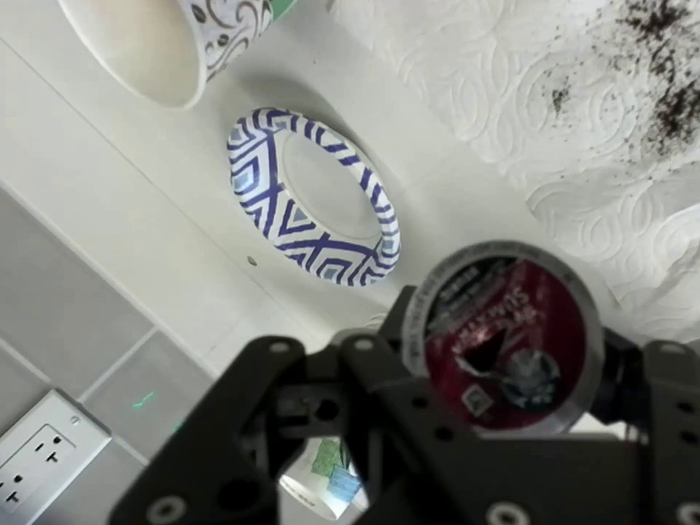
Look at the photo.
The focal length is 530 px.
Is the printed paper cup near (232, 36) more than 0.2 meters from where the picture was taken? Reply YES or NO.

YES

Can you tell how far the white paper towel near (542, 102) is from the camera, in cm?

around 26.9 centimeters

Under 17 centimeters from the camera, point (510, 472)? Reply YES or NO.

YES

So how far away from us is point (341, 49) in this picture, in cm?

around 32.3 centimeters

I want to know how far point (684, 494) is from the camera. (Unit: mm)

around 70 millimeters

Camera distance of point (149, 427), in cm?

around 52.5 centimeters

